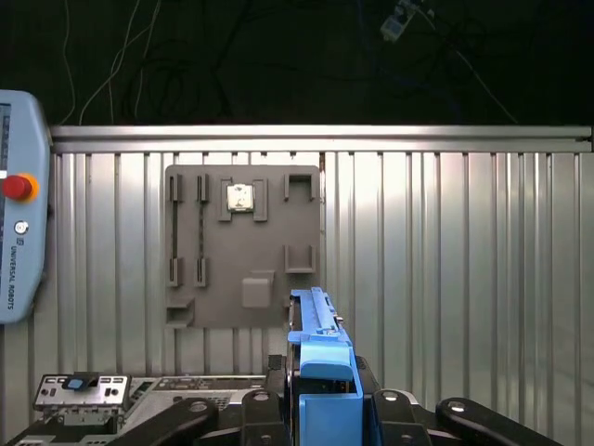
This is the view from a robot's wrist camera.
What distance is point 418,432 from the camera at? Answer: About 92mm.
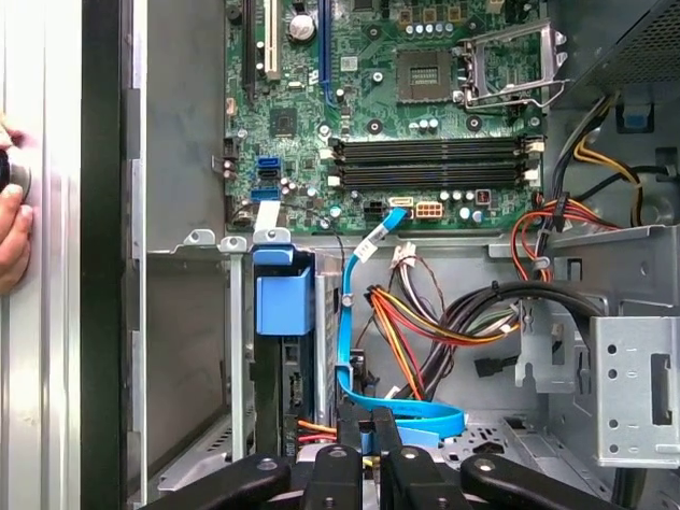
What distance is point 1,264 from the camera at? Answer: About 347mm.
